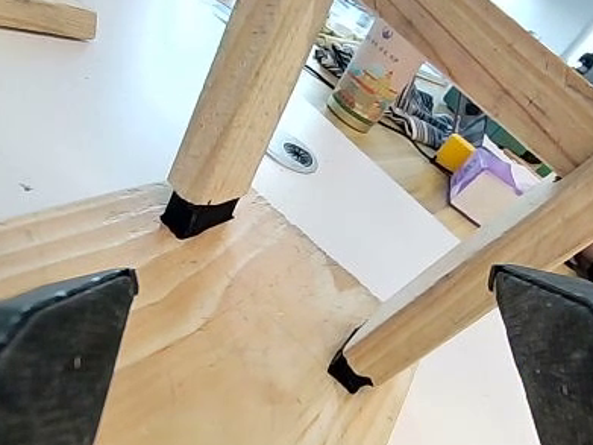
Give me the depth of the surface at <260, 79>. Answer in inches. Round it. 7 in.
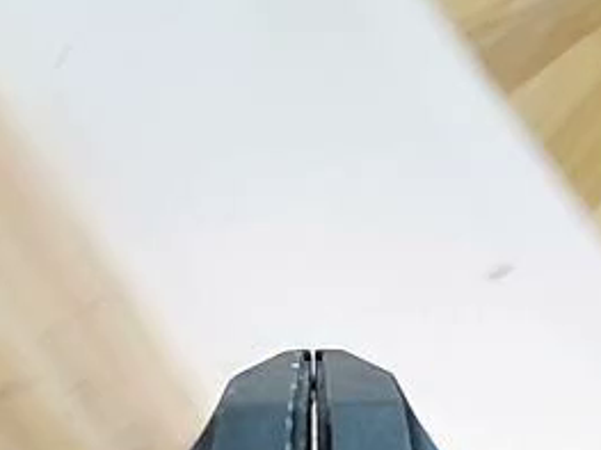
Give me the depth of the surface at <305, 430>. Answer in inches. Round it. 3 in.
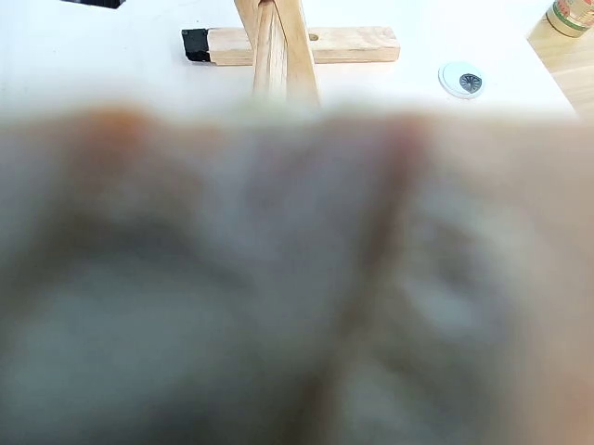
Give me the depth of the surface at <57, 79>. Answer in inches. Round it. 11 in.
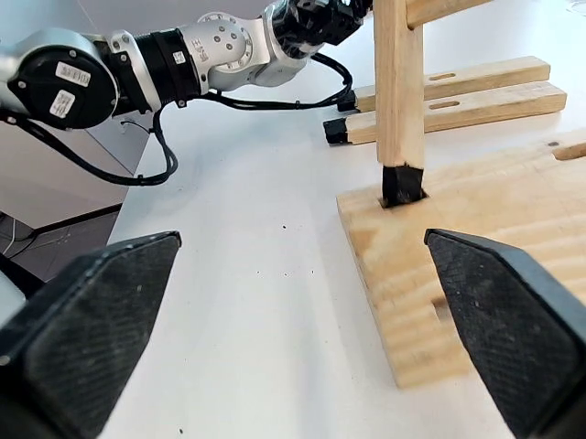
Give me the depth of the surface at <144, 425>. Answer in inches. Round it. 7 in.
